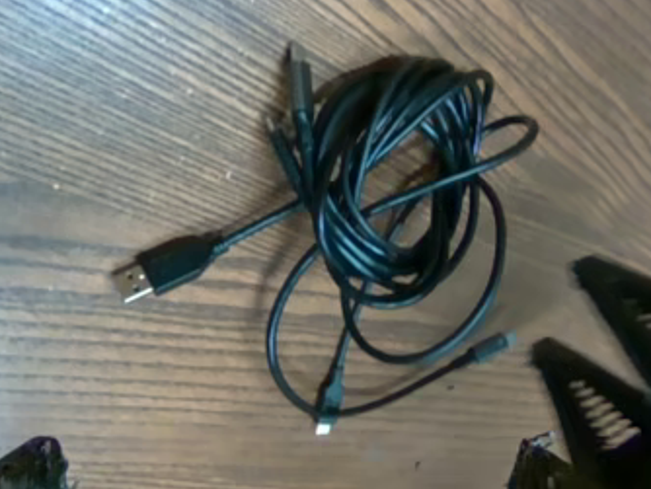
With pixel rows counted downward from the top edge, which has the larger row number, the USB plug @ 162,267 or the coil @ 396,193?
the USB plug
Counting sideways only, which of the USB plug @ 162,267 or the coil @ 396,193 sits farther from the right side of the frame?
the USB plug
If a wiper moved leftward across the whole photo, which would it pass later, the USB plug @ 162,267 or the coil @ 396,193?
the USB plug
